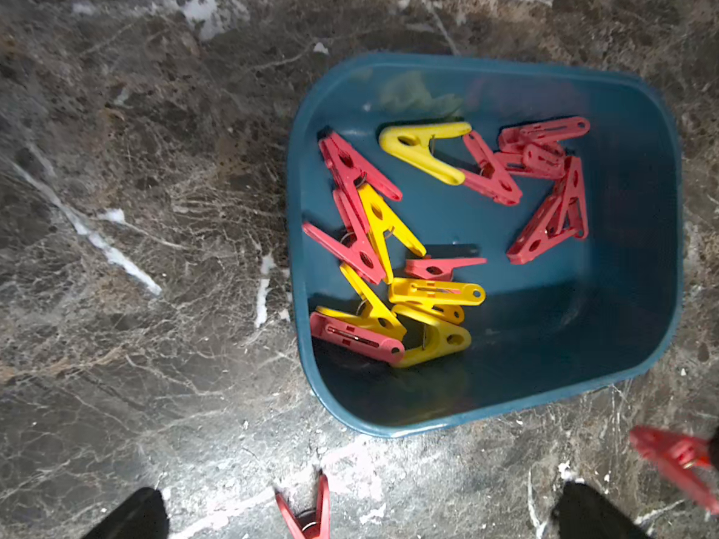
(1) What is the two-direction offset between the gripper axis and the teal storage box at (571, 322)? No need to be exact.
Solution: right by 16 centimeters, then down by 8 centimeters
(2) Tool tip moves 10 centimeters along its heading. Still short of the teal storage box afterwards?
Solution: yes
